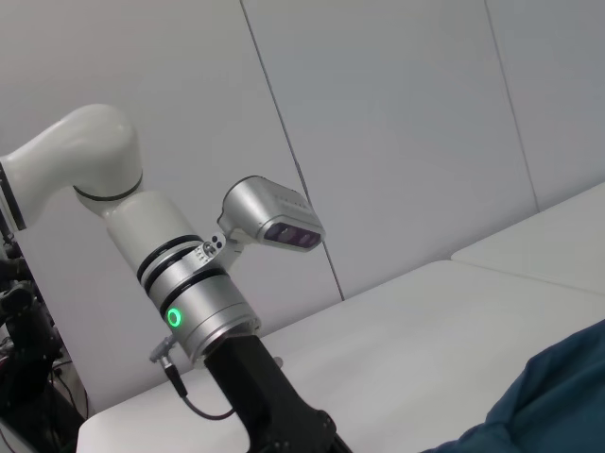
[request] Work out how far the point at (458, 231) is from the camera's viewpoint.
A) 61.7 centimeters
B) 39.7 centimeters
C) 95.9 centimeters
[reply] C) 95.9 centimeters
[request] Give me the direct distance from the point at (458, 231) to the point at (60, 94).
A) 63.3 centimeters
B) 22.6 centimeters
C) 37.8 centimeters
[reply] A) 63.3 centimeters
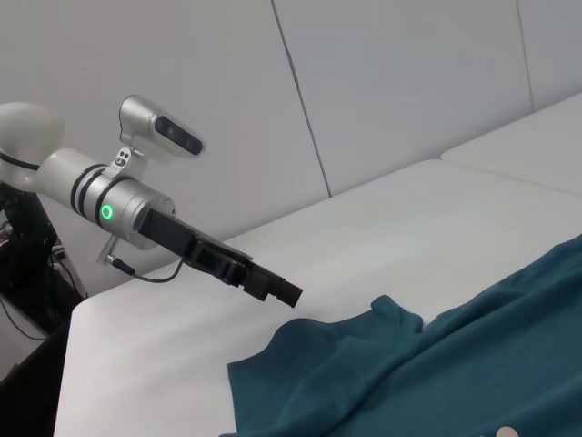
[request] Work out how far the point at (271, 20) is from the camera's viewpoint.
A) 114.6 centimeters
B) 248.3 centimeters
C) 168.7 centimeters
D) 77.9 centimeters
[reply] D) 77.9 centimeters
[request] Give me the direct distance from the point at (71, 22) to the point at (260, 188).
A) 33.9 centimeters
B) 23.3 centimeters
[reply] A) 33.9 centimeters
